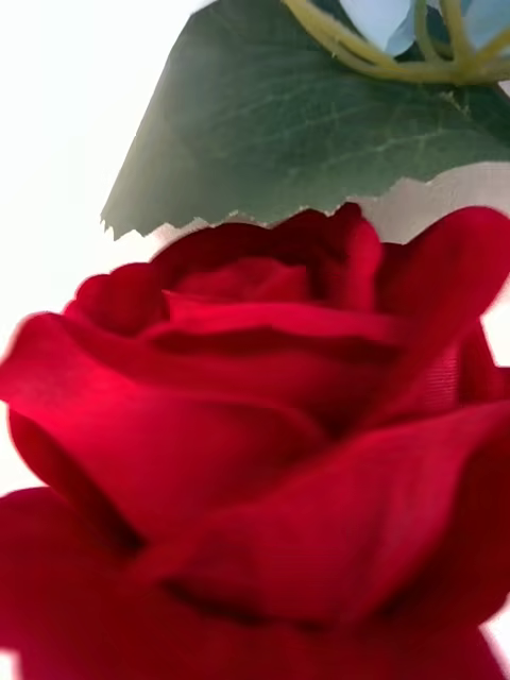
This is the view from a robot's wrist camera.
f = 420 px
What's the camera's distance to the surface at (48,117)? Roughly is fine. 11 cm.
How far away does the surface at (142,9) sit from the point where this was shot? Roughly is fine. 10 cm.
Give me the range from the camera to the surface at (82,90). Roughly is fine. 11 cm.
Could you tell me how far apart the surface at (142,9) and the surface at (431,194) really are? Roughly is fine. 9 cm.
